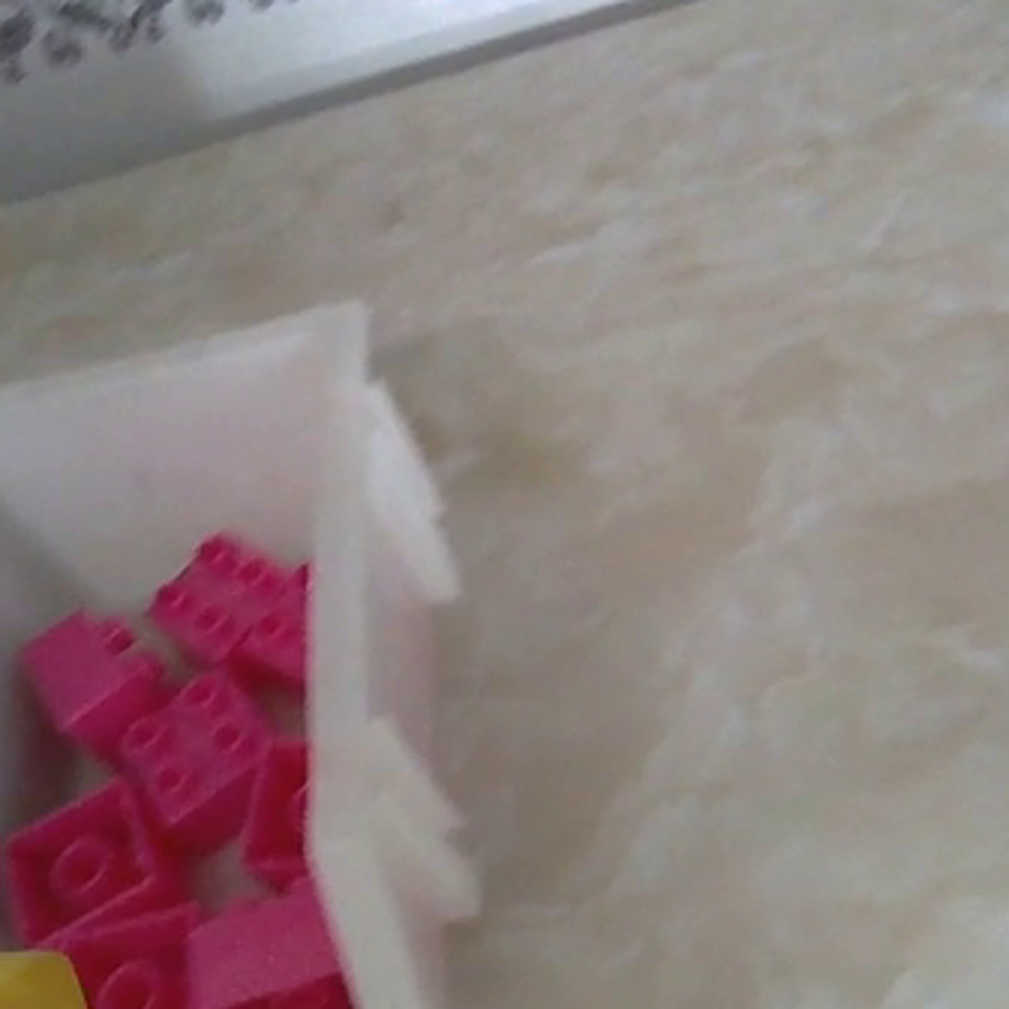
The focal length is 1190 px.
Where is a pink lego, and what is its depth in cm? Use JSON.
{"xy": [91, 863], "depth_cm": 27.4}
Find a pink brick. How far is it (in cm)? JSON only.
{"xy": [97, 683], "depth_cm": 28.7}
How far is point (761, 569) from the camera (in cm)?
31.4
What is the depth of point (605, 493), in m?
0.339
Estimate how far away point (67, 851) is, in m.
0.271
